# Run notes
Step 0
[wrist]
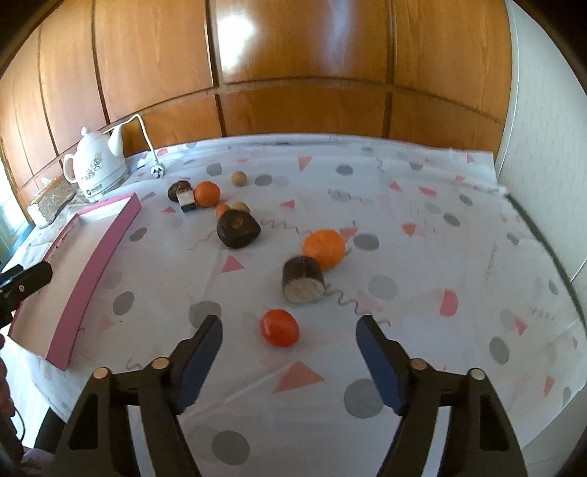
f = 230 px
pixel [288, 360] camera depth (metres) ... 0.156
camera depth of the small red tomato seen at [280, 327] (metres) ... 0.155
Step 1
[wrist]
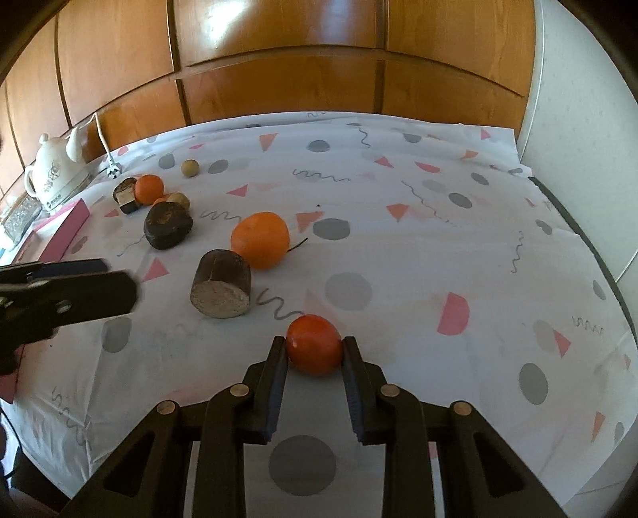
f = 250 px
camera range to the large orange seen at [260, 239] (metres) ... 0.150
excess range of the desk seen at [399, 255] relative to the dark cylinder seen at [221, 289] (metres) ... 0.051
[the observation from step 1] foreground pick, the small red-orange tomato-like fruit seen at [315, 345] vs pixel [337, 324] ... small red-orange tomato-like fruit seen at [315, 345]
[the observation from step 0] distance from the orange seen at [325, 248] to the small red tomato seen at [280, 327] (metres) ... 0.084
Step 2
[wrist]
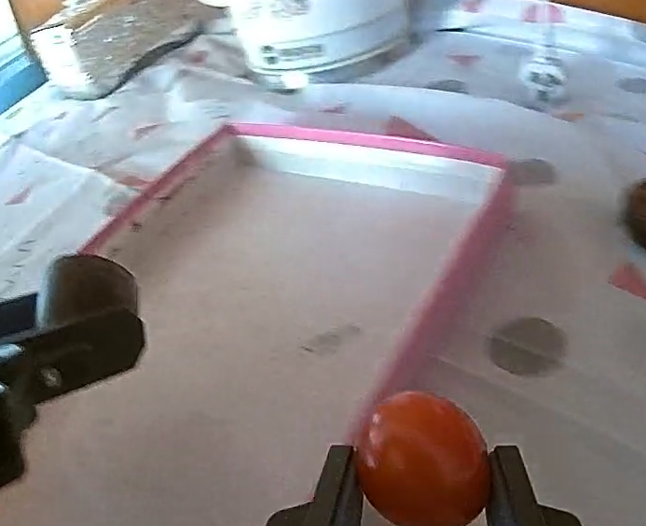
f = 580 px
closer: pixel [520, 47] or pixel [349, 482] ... pixel [349, 482]
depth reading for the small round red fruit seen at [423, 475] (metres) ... 0.103
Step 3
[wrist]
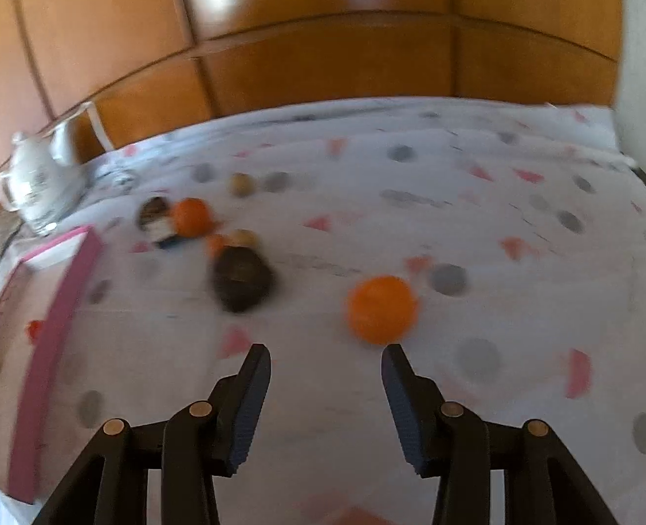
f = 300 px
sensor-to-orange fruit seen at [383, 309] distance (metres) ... 0.159
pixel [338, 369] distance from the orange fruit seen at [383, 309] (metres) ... 0.044
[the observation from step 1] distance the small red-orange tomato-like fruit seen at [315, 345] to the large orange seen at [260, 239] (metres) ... 0.077
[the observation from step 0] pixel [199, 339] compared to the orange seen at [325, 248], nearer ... pixel [199, 339]
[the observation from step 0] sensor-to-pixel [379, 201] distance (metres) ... 0.306
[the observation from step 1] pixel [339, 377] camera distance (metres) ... 0.118
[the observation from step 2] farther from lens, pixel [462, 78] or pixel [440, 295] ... pixel [462, 78]
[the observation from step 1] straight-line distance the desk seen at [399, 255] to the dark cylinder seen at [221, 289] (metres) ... 0.127
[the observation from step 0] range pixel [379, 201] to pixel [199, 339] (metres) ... 0.301
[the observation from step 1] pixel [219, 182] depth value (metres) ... 0.263
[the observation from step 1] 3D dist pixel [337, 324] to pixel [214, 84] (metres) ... 0.489
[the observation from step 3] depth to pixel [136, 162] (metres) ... 0.439
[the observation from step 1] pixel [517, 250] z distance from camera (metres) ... 0.180
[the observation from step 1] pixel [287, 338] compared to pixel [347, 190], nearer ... pixel [287, 338]
